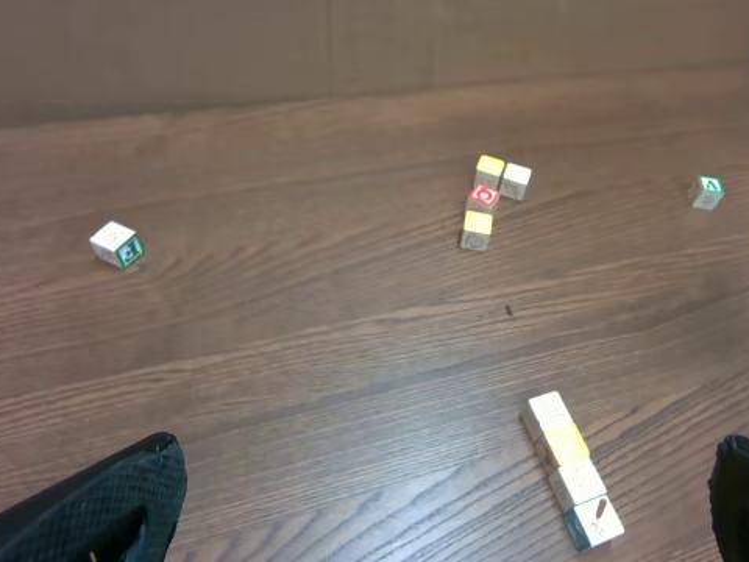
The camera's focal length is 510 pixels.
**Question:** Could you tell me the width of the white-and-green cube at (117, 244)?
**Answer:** 1.7 inches

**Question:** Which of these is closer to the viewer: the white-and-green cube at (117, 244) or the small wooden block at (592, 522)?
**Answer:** the small wooden block

